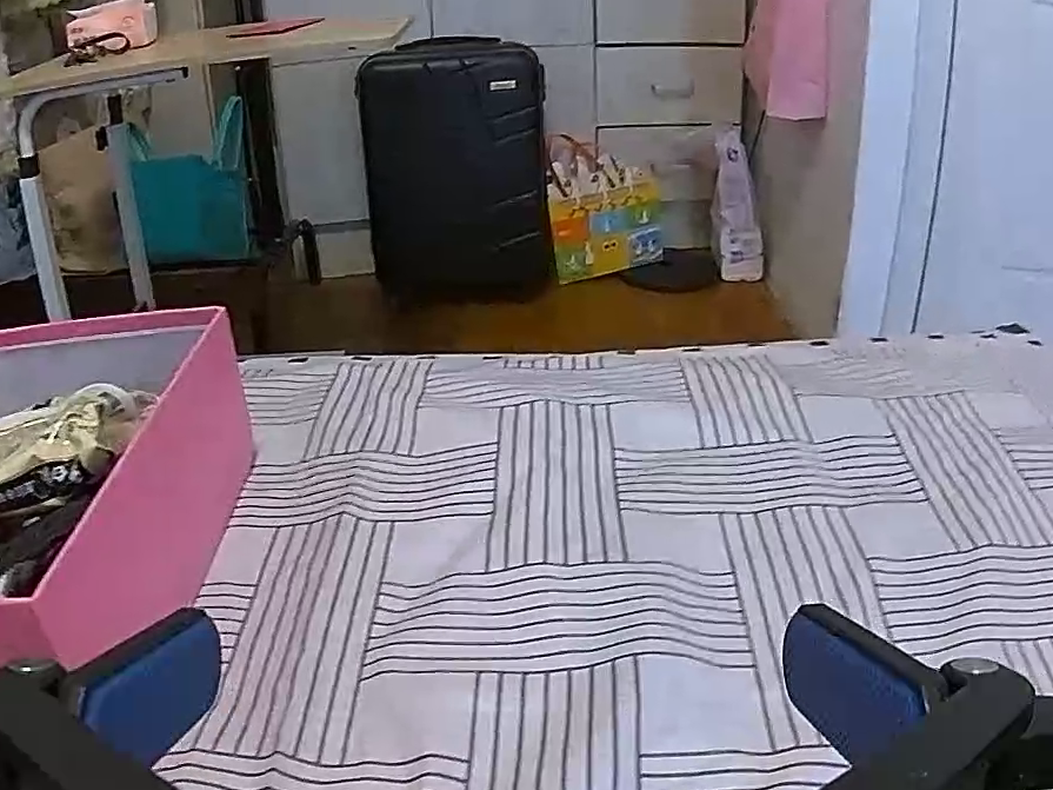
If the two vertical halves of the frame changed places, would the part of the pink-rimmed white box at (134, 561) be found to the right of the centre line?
Yes.
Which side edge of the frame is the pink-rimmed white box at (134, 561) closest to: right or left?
Left.
